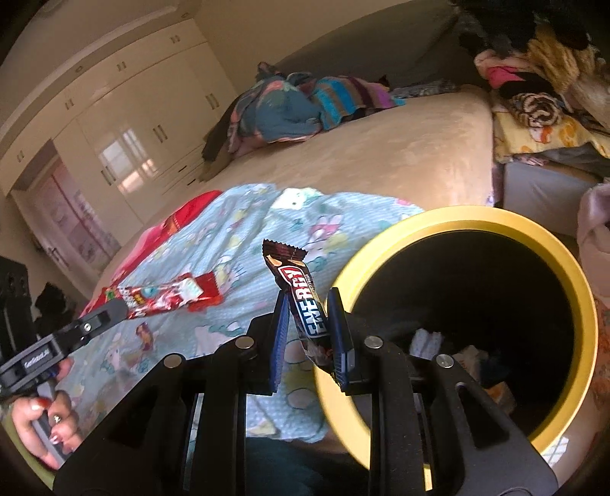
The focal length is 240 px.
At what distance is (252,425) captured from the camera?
18.9 centimetres

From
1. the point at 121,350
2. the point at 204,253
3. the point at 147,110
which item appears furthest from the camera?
the point at 147,110

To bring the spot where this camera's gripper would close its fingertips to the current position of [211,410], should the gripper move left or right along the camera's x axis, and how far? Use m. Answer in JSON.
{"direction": "left", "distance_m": 0.026}

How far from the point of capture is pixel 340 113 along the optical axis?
3.096 ft

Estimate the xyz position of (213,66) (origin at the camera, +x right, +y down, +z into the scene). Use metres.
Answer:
(-1.246, -2.387, 2.329)

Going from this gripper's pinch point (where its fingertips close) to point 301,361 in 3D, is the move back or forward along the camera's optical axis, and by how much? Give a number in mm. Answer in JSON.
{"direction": "forward", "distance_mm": 91}

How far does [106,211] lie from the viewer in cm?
196.7

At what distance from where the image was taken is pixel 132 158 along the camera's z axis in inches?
81.14

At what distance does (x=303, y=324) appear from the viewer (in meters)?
0.102

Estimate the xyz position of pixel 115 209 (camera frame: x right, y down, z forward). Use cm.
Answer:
(-221.0, -39.2, 204.7)

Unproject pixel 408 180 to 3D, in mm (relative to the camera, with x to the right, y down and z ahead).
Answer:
(193, -116, 397)

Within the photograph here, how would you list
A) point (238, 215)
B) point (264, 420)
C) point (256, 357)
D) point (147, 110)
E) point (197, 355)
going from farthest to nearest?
point (147, 110) > point (238, 215) > point (197, 355) > point (264, 420) > point (256, 357)

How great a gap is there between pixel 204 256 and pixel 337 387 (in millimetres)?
414

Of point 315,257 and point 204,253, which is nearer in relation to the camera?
point 315,257

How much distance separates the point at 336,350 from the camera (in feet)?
0.253

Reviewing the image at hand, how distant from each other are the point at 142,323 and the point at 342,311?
1.510 ft

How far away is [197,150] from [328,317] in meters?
3.049

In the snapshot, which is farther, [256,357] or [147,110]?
[147,110]

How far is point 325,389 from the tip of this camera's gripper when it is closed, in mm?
77

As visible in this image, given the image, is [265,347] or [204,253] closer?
[265,347]

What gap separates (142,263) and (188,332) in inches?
17.97

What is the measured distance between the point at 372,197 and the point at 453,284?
0.196 m

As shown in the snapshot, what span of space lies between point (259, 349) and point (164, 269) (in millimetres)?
574

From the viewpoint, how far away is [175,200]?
164.1 centimetres

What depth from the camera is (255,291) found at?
32.5 centimetres

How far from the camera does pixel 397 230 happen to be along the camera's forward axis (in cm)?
23.4

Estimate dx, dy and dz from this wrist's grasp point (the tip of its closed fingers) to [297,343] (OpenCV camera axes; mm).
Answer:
(-9, 70, 104)
